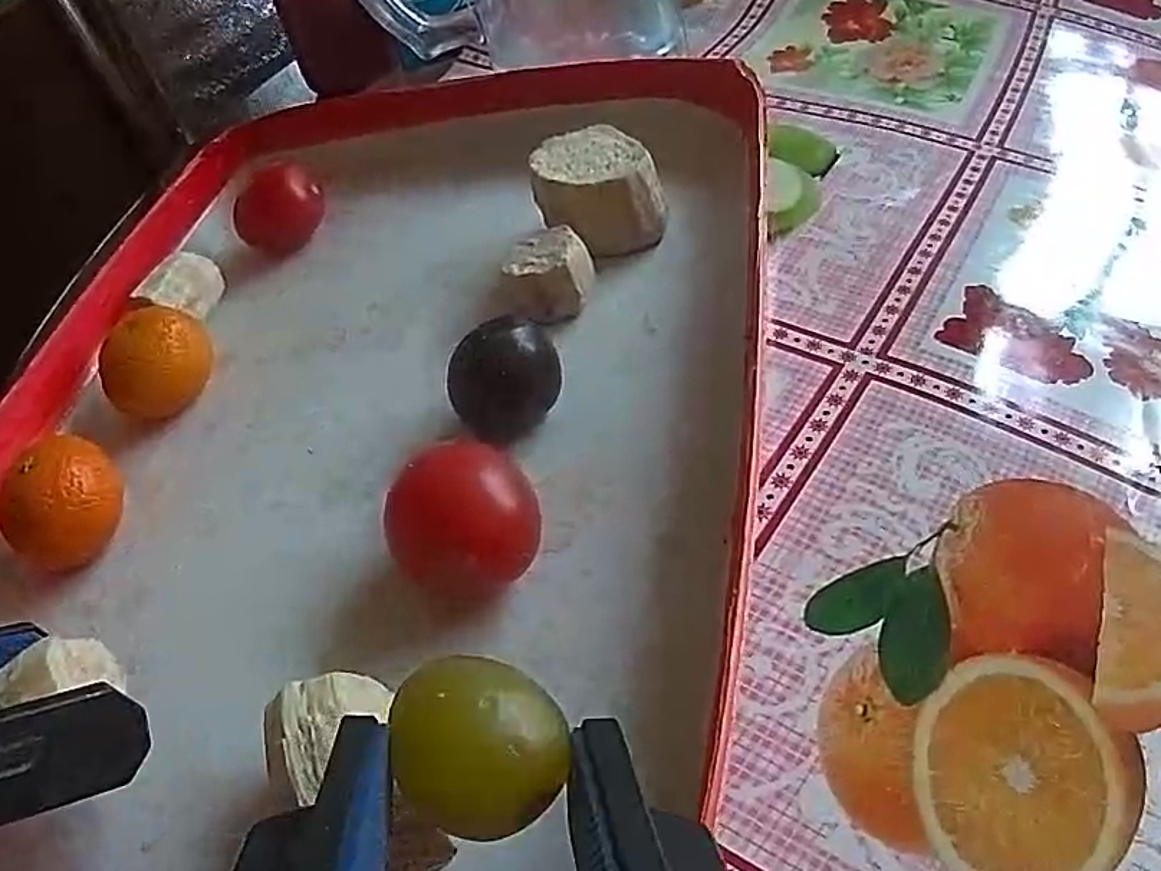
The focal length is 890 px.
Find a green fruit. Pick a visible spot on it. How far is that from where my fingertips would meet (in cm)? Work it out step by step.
Where the fingertips would meet: pixel (475, 759), depth ≈ 12.9 cm
Green fruit: pixel (476, 742), depth ≈ 11.5 cm
Forward = object depth - fingertip depth = 11.5 - 12.9 = -1.4 cm
Right of the fingertips ≈ 0.0 cm
Down from the fingertips ≈ -0.6 cm
Distance = sqrt(forward^2 + right^2 + down^2) = sqrt((-1.4)^2 + 0.0^2 + (-0.6)^2) = 1.5 cm
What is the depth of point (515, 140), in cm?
28.9
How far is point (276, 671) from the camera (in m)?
0.185
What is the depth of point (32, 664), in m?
0.144
